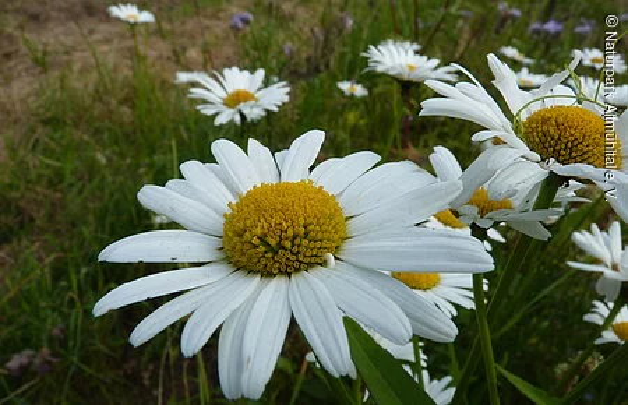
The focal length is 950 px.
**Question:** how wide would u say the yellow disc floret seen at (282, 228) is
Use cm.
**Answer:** 1.7 centimetres.

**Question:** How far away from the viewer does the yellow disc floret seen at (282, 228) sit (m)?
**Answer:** 0.133 metres.

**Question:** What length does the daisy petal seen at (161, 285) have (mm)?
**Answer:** 19 millimetres.

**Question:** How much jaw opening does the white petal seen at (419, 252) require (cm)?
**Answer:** 0.5 centimetres.

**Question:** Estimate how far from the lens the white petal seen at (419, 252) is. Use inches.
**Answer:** 4.8 inches.

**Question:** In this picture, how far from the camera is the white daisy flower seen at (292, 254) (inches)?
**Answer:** 5.2 inches.

